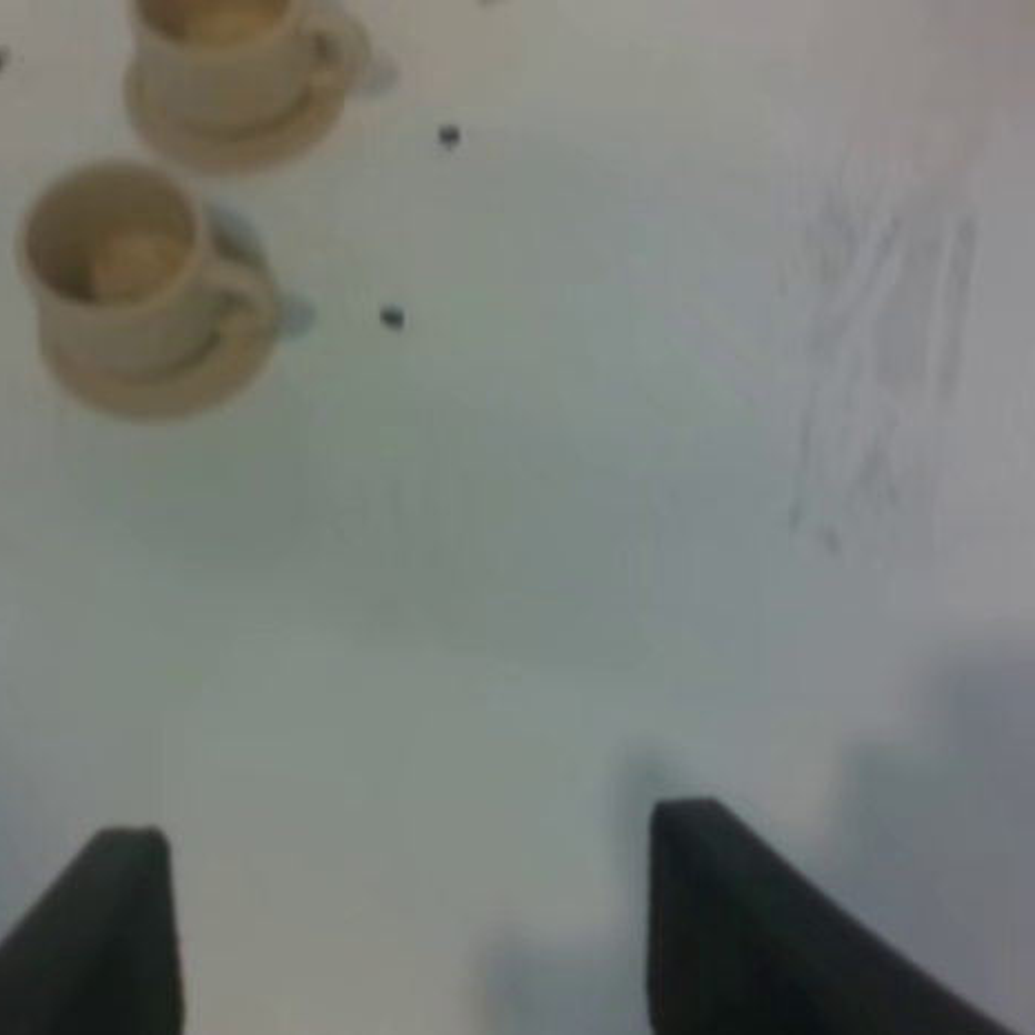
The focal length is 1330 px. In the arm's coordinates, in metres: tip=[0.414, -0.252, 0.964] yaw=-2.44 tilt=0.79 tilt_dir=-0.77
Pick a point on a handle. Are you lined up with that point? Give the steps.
Handle: pixel (243, 283)
Spot straight below the gripper: (458, 1020)
Error right in the image ≈ -0.052 m
Error up in the image ≈ 0.196 m
Image right, in the arm's axes = (cos(yaw), sin(yaw)) = (cos(-2.44), sin(-2.44)) = (-0.764, -0.645)
Image up, in the arm's axes = (-sin(yaw), cos(yaw)) = (0.645, -0.764)
Move = error right × image right + error up × image up = -0.052 × (-0.764, -0.645) + 0.196 × (0.645, -0.764) = (0.166, -0.116) m
New position = tip + move = (0.414, -0.252) + (0.166, -0.116) = (0.580, -0.368) m
Distance to move = √(0.166² + (-0.116)²) = 0.203 m
Lined up (within 0.02 m)? 0.203 ≥ 0.02, so no
